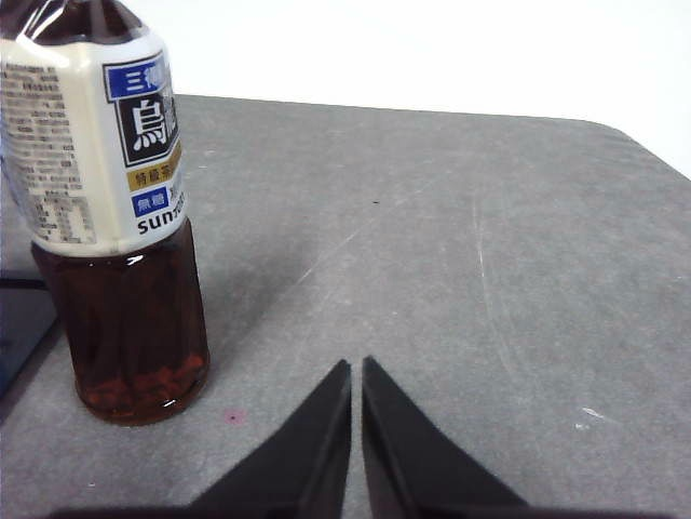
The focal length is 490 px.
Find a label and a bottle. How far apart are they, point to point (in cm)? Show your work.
Label: pixel (39, 145), depth ~ 15.8 cm
Bottle: pixel (92, 150), depth ~ 16.2 cm
Difference across the image ~ 1.5 cm
Depth difference = 16.2 - 15.8 = 0.4 cm
Total distance = sqrt(difference across the image**2 + depth difference**2) = sqrt(1.5**2 + 0.4**2) = 1.6 cm
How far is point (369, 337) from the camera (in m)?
0.299
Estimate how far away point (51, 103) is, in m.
0.151
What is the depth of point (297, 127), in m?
0.593
